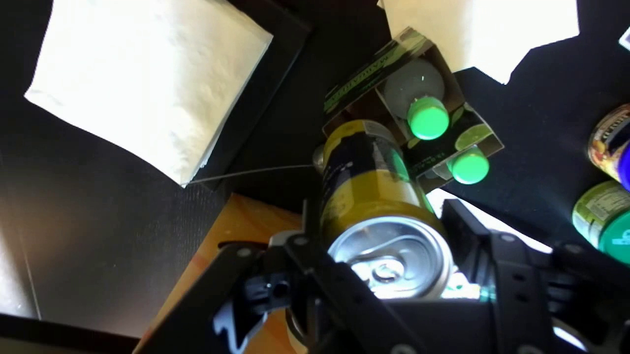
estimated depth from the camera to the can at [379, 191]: 16 centimetres
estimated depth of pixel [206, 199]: 49 centimetres
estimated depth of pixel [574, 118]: 40 centimetres
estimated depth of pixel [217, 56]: 32 centimetres
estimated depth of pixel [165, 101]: 33 centimetres
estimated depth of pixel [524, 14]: 35 centimetres
